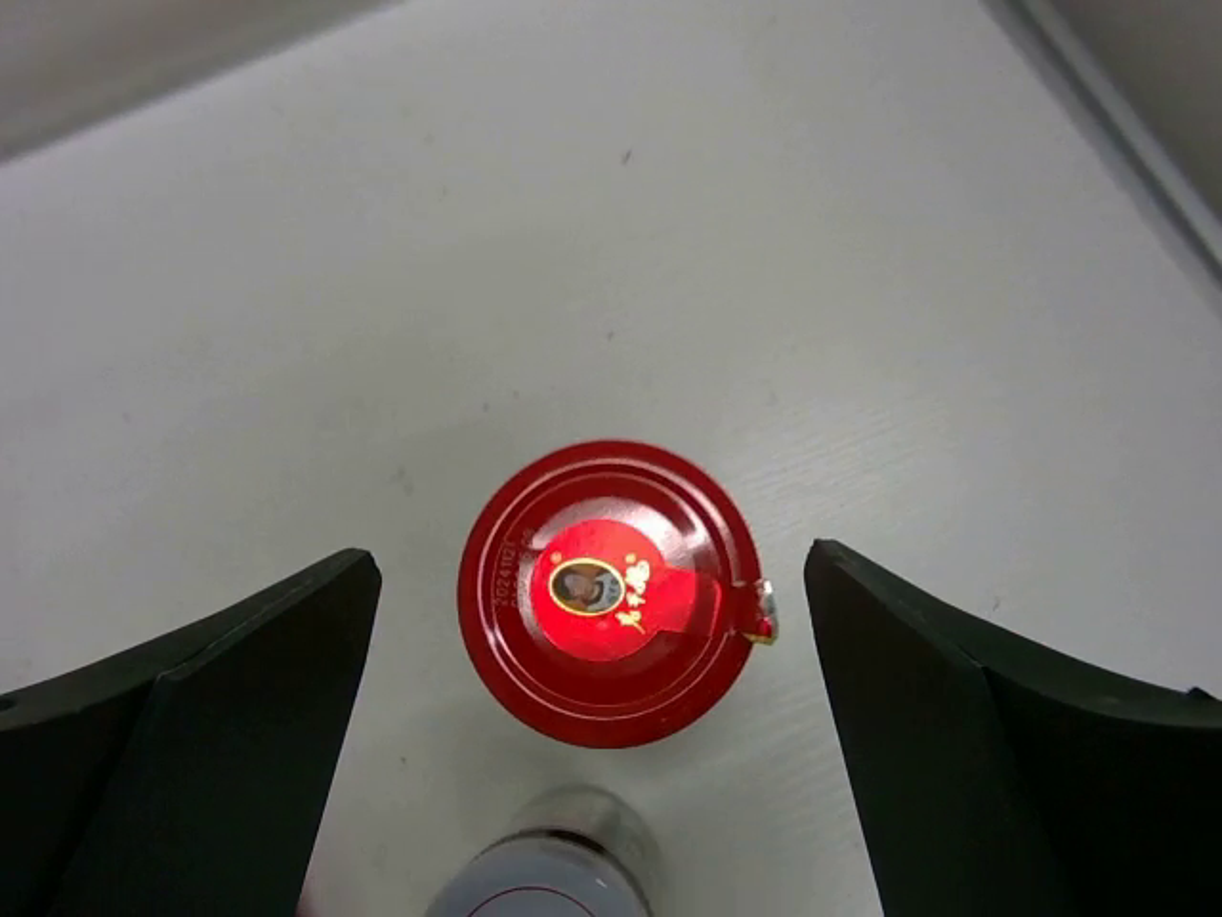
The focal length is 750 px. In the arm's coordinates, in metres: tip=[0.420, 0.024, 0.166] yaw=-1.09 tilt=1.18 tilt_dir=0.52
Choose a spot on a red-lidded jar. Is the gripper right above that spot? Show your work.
Red-lidded jar: at (617, 597)
Going straight down, the gripper lands at: (597, 573)
Error right in the picture ≈ 0.004 m
Error up in the picture ≈ -0.005 m
Picture right, in the arm's axes = (cos(yaw), sin(yaw)) = (cos(-1.09), sin(-1.09)) = (0.462, -0.887)
Picture up, in the arm's axes = (-sin(yaw), cos(yaw)) = (0.887, 0.462)
Move = error right × picture right + error up × picture up = 0.004 × (0.462, -0.887) + (-0.005) × (0.887, 0.462) = (-0.003, -0.006) m
New position = tip + move = (0.420, 0.024) + (-0.003, -0.006) = (0.417, 0.018) m
Distance to move = √((-0.003)² + (-0.006)²) = 0.007 m
Lined up (within 0.02 m)? 0.007 < 0.02, so yes
